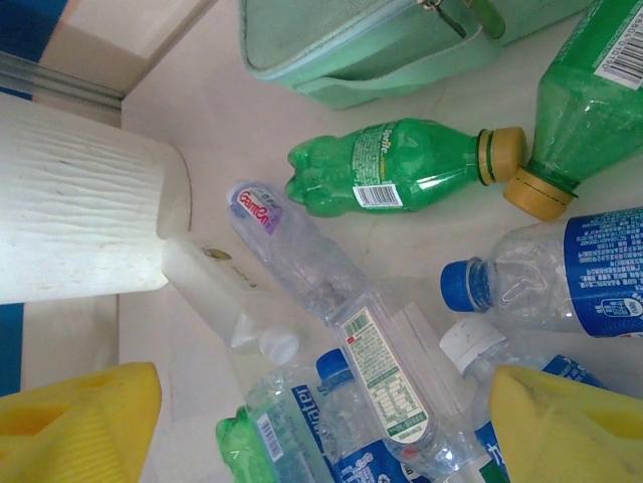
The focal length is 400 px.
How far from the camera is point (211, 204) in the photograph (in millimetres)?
489

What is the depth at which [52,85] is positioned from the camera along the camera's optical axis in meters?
0.688

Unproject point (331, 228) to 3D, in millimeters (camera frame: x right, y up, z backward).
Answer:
(10, 11, -344)

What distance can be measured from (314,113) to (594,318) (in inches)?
11.03

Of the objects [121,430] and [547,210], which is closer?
[121,430]

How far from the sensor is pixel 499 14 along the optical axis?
204mm

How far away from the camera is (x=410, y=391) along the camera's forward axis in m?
0.215

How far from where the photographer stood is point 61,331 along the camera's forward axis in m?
0.672

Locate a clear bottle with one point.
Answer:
(388, 386)

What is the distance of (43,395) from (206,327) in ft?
1.389

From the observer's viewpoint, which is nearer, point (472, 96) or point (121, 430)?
point (121, 430)

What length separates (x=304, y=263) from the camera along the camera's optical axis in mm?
295

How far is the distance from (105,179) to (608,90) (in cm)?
45.6

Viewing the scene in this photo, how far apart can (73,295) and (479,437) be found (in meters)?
0.476

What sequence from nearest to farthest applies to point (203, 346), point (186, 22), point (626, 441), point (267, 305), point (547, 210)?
point (626, 441)
point (547, 210)
point (267, 305)
point (203, 346)
point (186, 22)

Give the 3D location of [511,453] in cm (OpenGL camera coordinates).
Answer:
(4.2, -4.6, -8.5)

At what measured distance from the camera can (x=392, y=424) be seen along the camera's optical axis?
0.222 metres

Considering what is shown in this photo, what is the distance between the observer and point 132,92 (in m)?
0.712
